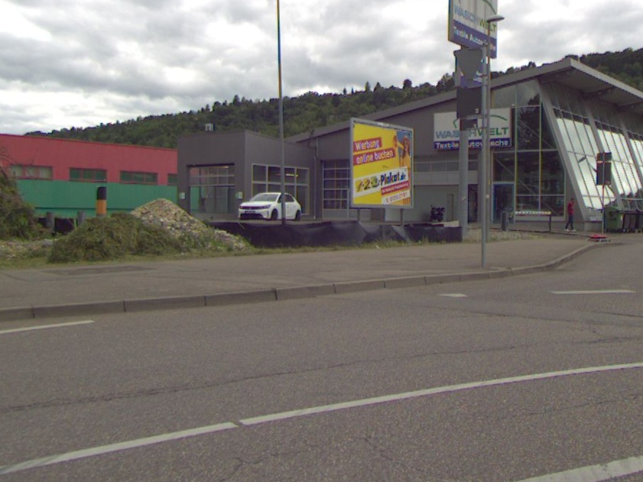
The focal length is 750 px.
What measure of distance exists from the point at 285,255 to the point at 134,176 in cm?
5102

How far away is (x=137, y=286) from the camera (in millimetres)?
10254

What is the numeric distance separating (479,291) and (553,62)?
34.7 m

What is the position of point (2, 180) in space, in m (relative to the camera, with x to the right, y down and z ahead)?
(-9.77, -1.80, 23.42)

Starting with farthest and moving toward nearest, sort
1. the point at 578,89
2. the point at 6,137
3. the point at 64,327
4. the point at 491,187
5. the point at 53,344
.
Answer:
1. the point at 6,137
2. the point at 578,89
3. the point at 491,187
4. the point at 64,327
5. the point at 53,344

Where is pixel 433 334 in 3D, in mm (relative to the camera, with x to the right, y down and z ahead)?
(1190, 949, 7946)

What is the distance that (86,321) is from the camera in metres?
8.35

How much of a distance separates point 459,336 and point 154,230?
375 inches

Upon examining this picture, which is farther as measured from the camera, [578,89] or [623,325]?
[578,89]

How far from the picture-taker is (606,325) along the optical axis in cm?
869

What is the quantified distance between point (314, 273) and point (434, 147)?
121 feet

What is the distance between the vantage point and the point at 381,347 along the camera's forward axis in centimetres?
725

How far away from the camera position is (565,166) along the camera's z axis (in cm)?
4272

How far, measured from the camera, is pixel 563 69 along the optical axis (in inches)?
1674

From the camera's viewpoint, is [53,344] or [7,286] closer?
[53,344]

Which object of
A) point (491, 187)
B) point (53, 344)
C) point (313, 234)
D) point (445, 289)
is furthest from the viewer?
point (491, 187)

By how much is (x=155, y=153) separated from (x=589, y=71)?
36.6 metres

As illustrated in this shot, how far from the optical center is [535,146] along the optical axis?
4332 centimetres

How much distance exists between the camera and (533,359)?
6.83 m

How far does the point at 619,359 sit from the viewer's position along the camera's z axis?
691 cm

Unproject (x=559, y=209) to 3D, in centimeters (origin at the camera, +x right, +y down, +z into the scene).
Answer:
(1478, -189, 4610)

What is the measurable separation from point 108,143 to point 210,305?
55277mm

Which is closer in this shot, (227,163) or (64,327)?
(64,327)
